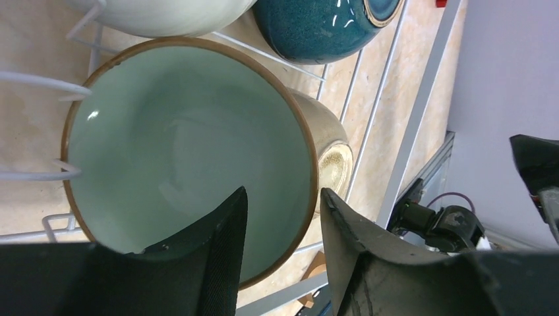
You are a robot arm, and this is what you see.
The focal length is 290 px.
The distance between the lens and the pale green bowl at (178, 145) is 16.3 cm.
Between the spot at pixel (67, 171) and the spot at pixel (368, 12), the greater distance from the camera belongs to the spot at pixel (368, 12).
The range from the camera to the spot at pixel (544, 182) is 36.7 cm.
